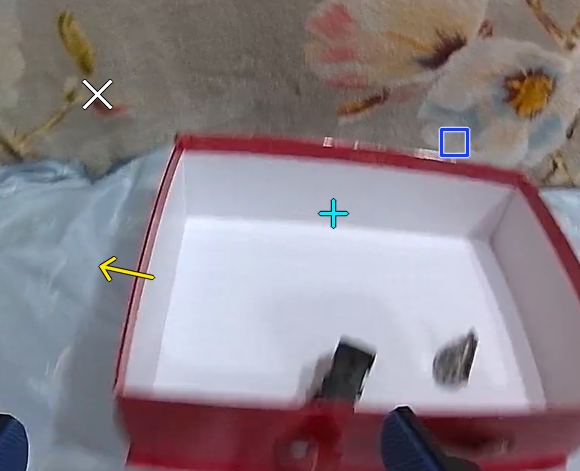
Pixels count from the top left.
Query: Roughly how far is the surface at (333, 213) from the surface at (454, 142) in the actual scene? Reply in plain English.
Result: The distance from the surface at (333, 213) to the surface at (454, 142) is 19.9 centimetres.
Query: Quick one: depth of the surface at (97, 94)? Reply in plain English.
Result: Looking through the camera, the surface at (97, 94) is about 43.1 centimetres away.
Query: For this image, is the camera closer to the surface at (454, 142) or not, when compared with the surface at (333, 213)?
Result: No
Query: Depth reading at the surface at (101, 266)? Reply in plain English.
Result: Along the camera's viewing axis, the surface at (101, 266) is 36.6 centimetres out.
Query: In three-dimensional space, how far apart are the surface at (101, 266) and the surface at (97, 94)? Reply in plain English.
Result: Straight-line distance, the surface at (101, 266) to the surface at (97, 94): 18.6 centimetres.
